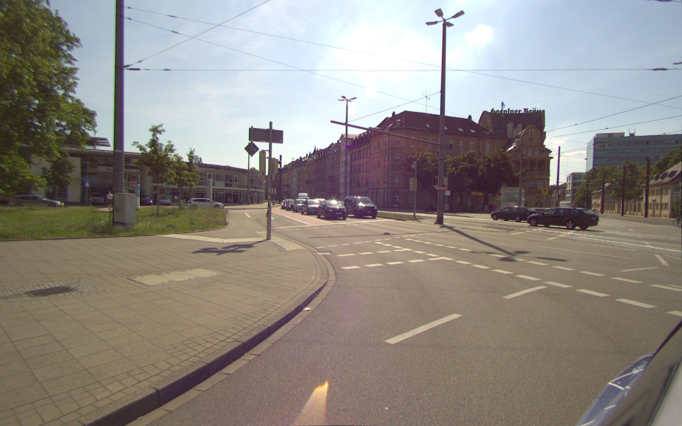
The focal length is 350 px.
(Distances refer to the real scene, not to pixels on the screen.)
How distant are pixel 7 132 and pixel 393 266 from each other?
94.9ft

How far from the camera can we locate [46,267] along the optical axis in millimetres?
6966

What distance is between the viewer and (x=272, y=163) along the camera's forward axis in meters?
14.2

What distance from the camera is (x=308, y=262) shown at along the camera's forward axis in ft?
28.9

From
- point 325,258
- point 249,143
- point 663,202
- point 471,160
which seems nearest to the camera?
point 325,258

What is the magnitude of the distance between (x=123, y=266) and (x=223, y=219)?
54.0ft

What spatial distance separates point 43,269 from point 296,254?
5.69 m

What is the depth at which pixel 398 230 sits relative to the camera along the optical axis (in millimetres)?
18616

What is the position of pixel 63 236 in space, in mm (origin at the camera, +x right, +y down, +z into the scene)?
(-8483, 819, 10949)

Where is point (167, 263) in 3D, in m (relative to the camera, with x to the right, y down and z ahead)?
(-3.81, 1.18, 7.95)

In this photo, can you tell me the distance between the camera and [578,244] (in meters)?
13.3

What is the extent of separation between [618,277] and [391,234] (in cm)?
1000

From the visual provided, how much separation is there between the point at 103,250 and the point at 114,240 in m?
2.03

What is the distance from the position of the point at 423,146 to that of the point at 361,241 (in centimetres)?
5969

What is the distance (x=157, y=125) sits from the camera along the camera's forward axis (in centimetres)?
2146

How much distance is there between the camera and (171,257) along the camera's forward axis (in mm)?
8713

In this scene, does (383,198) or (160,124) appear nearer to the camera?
(160,124)

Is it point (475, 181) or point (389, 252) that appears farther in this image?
point (475, 181)

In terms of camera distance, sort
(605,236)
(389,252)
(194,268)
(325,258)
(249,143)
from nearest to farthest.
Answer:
(194,268) < (325,258) < (389,252) < (249,143) < (605,236)

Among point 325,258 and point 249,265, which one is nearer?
point 249,265

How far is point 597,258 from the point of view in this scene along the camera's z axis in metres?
9.97

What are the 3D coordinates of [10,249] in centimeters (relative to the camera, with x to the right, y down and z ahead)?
(-801, 95, 867)

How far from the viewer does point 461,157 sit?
61411 millimetres
